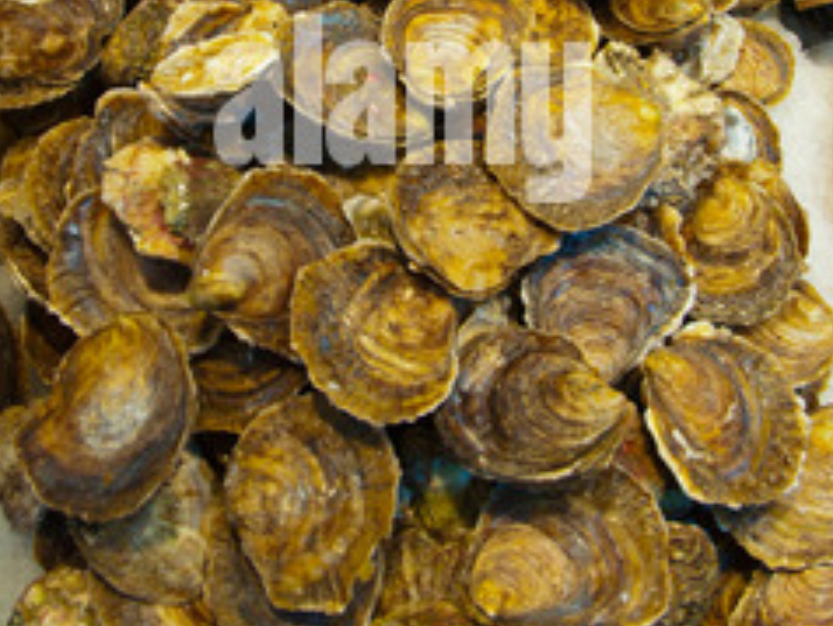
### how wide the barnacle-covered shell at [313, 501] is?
8.8 centimetres wide.

